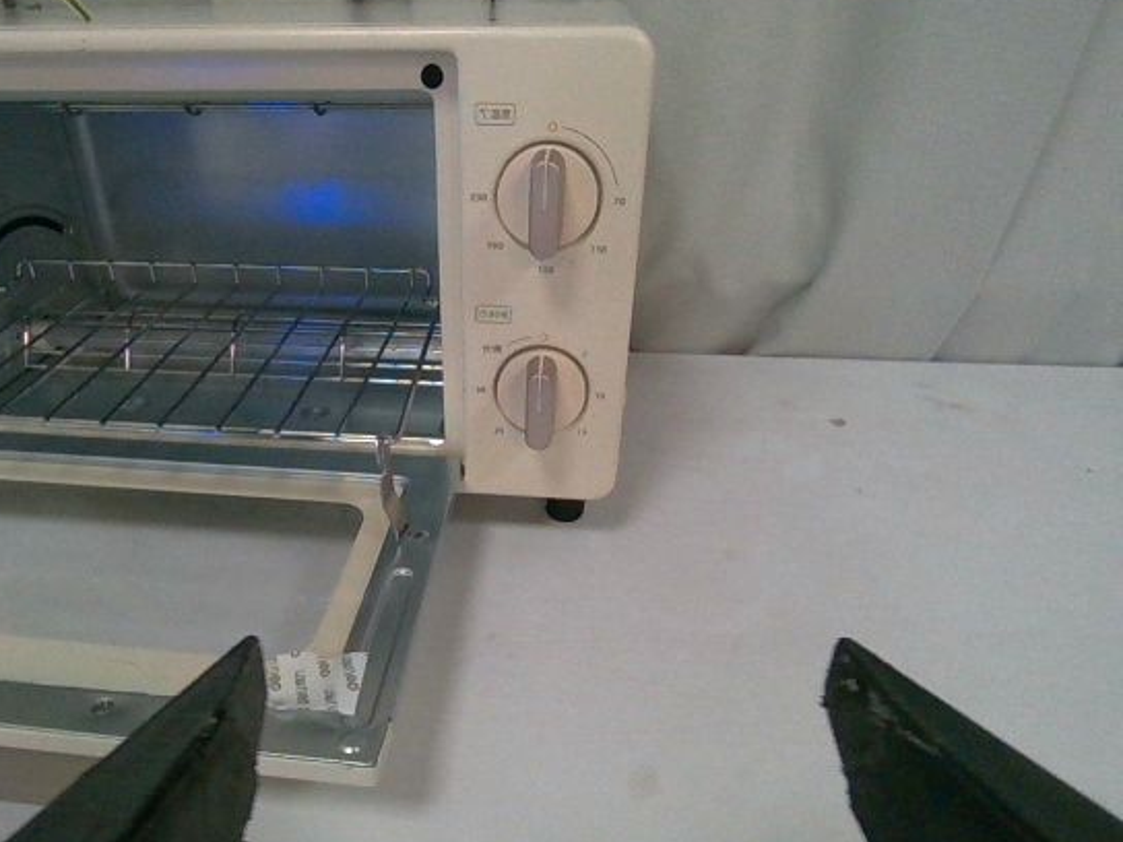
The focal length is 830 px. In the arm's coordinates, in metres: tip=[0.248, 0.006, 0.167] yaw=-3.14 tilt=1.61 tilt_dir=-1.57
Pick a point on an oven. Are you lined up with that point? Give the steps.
Oven: at (566, 93)
Spot straight below the gripper: below the picture
Gap right in the picture: about 0.026 m
Gap up in the picture: about 0.212 m
Picture right, in the arm's axes = (cos(yaw), sin(yaw)) = (cos(-3.14), sin(-3.14)) = (-1.000, -0.002)
Picture up, in the arm's axes = (-sin(yaw), cos(yaw)) = (0.002, -1.000)
Move = gap right * picture right + gap up * picture up = 0.026 * (-1.000, -0.002) + 0.212 * (0.002, -1.000) = (-0.026, -0.212) m
Goal = tip + move = (0.248, 0.006) + (-0.026, -0.212) = (0.222, -0.206) m
Distance to move = sqrt((-0.026)^2 + (-0.212)^2) = 0.214 m
Lined up (within 0.02 m)? 0.214 >= 0.02, so no
